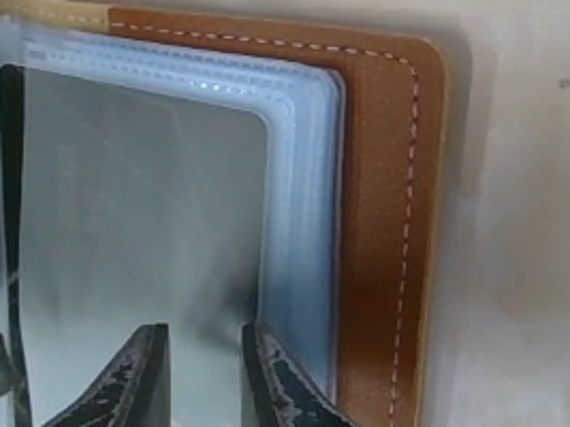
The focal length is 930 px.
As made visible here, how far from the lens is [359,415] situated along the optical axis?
148 mm

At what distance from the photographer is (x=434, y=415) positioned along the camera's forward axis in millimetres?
147

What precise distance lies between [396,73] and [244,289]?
43 mm

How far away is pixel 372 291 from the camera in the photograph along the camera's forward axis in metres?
0.141

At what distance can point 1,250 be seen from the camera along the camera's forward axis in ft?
0.582

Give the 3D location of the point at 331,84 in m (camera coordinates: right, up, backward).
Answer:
(0.006, 0.018, -0.132)

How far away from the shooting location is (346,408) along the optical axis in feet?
0.488

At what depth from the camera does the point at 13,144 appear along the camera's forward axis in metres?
0.167

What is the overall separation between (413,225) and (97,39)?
6.0 centimetres

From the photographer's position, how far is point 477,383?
14.2 centimetres

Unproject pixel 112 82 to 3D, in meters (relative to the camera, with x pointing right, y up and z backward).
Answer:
(-0.029, 0.022, -0.150)

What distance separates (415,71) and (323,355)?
0.152ft

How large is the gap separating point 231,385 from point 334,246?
0.033 m

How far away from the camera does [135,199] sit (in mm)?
155

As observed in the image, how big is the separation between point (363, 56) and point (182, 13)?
35 millimetres

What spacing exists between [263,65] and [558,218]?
0.047 m

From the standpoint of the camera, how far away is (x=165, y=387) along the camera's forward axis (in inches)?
5.30

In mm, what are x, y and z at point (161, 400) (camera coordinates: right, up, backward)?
(-18, -27, -131)
